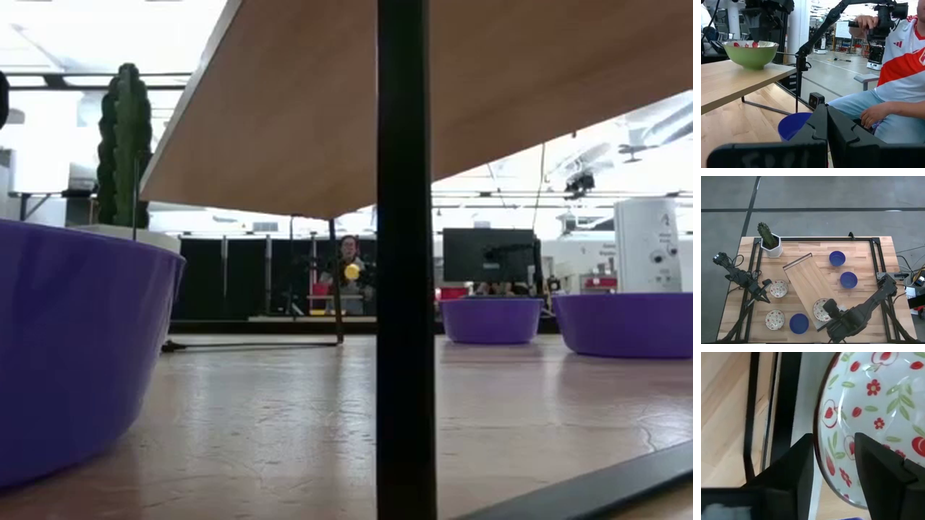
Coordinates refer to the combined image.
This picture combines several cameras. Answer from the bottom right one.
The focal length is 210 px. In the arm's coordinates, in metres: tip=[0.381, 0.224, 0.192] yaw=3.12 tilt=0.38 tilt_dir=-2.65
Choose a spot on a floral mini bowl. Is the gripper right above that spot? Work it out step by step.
Floral mini bowl: at (895, 397)
Where the gripper would land: (810, 423)
Error right in the image ≈ 0.057 m
Error up in the image ≈ 0.021 m
Image right, in the arm's axes = (cos(yaw), sin(yaw)) = (cos(3.12), sin(3.12)) = (-1.000, 0.022)
Image up, in the arm's axes = (-sin(yaw), cos(yaw)) = (-0.022, -1.000)
Move = error right × image right + error up × image up = 0.057 × (-1.000, 0.022) + 0.021 × (-0.022, -1.000) = (-0.057, -0.020) m
New position = tip + move = (0.381, 0.224) + (-0.057, -0.020) = (0.324, 0.204) m
Distance to move = √((-0.057)² + (-0.020)²) = 0.060 m
Lined up (within 0.02 m)? 0.060 ≥ 0.02, so no
